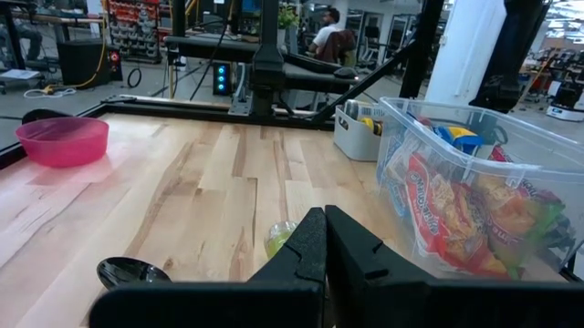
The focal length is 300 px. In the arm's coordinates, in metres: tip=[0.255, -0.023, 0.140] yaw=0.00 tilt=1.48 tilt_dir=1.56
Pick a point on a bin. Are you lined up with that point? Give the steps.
Bin: at (474, 195)
Where the gripper would land, going straight down: below the image
Offset right in the image ≈ 0.166 m
Offset up in the image ≈ 0.149 m
Image right, in the arm's axes = (cos(yaw), sin(yaw)) = (cos(0.00), sin(0.00)) = (1.000, 0.000)
Image up, in the arm's axes = (-sin(yaw), cos(yaw)) = (0.000, 1.000)
Move = offset right · image right + offset up · image up = 0.166 · (1.000, 0.000) + 0.149 · (0.000, 1.000) = (0.166, 0.149) m
New position = tip + move = (0.255, -0.023) + (0.166, 0.149) = (0.421, 0.126) m
Length of the move = √(0.166² + 0.149²) = 0.223 m
Lined up (within 0.02 m)? 0.223 ≥ 0.02, so no
